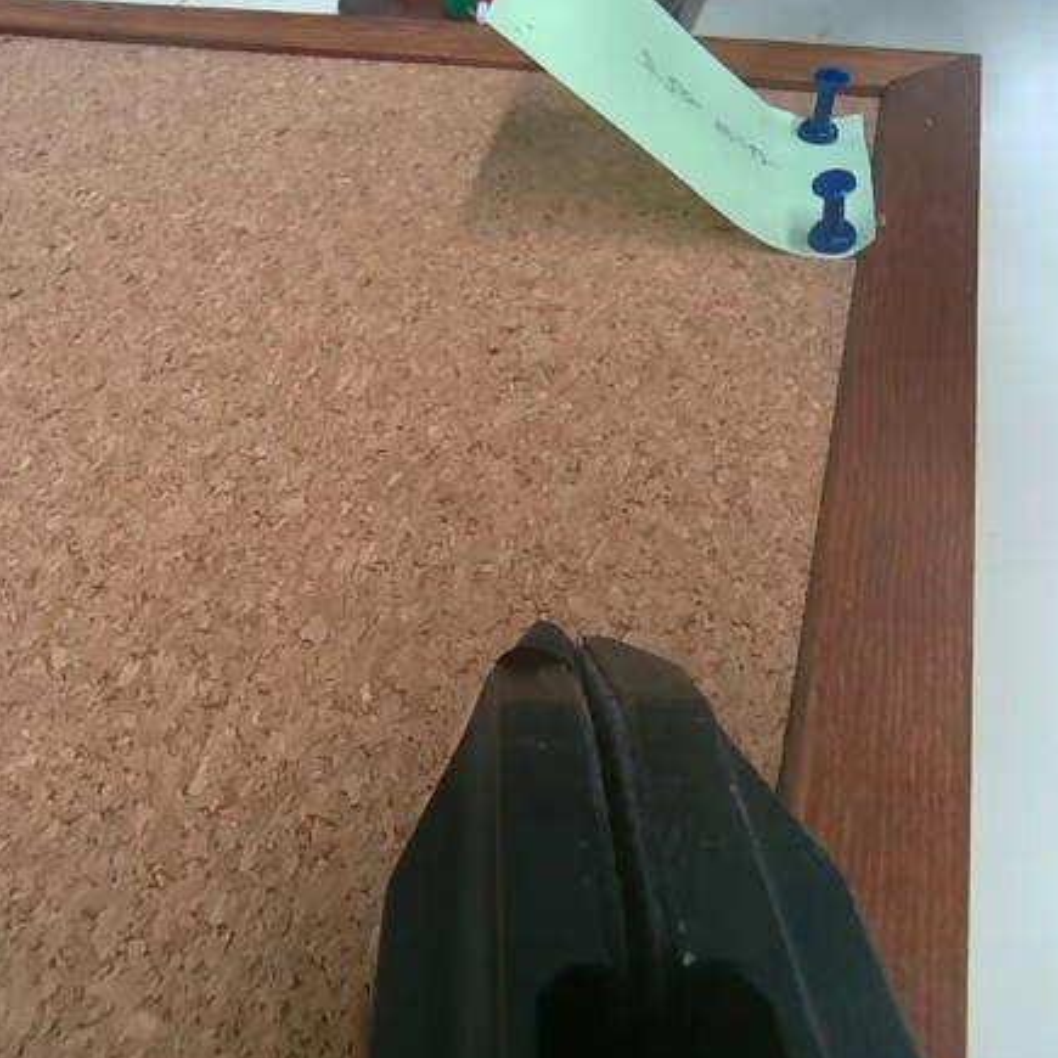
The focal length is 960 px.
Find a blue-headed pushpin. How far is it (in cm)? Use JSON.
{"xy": [833, 237], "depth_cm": 15.8}
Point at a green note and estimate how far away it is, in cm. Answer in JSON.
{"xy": [618, 49], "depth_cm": 16.1}
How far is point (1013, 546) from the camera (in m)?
0.131
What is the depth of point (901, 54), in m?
0.201
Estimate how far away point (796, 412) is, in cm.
13.5
